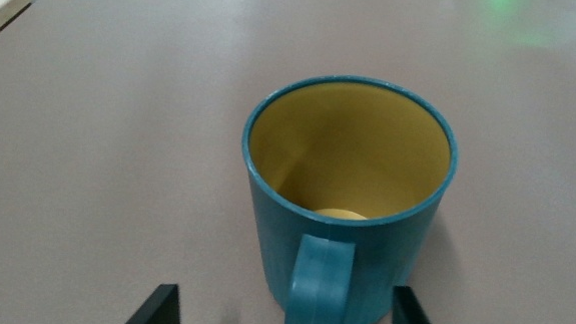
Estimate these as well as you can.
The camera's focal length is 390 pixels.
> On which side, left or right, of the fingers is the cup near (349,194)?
right
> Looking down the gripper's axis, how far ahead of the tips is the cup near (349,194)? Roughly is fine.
around 6 centimetres
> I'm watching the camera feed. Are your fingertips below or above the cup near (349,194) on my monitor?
below
